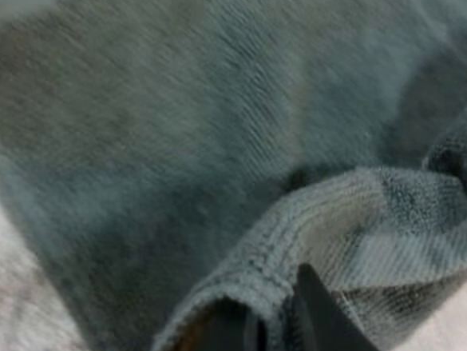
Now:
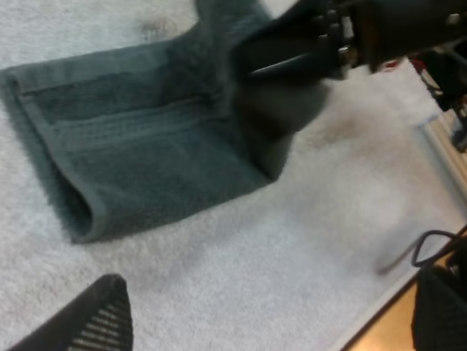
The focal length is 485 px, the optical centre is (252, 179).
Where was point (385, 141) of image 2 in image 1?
out of view
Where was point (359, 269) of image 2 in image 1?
out of view
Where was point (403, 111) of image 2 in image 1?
out of view
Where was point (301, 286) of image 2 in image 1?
out of view
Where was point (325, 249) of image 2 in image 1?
out of view
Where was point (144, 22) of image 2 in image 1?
out of view
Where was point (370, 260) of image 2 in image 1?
out of view
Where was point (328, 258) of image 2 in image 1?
out of view
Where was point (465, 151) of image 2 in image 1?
out of view
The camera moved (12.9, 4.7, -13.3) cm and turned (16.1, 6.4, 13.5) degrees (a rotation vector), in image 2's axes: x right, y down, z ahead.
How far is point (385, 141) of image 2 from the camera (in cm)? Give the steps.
Match in image 1: out of view, so can't triangulate
Depth by eye ≈ 53.7 cm
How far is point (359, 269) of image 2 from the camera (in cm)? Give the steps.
Match in image 1: out of view, so can't triangulate
Depth by eye ≈ 43.1 cm
